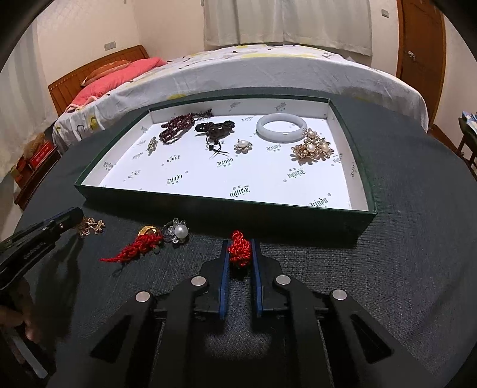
To bring the red tassel charm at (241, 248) to the pearl brooch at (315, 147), should the robot move it toward the left or the right side of the image?
right
Based on the photo, is the red tassel charm narrow enough to grip with fingers that open to 3 cm? Write 1 for yes and 0 for no.
1
Assuming the red tassel charm stays put, should the pearl brooch be carried down or up in the picture to reach it?
down
